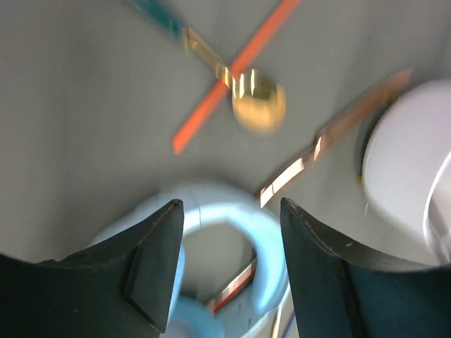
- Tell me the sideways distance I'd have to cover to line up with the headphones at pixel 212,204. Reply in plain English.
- The left/right displacement of the headphones at pixel 212,204 relative to the tool tip is 1.4 centimeters to the left.
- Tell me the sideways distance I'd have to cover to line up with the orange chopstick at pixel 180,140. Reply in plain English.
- The left/right displacement of the orange chopstick at pixel 180,140 relative to the tool tip is 4.3 centimeters to the left.
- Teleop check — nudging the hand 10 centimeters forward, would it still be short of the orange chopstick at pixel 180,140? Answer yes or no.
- No.
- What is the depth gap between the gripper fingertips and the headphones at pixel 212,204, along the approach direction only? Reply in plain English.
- For the fingertips to be even with the headphones at pixel 212,204, the arm must advance 3.5 centimeters.
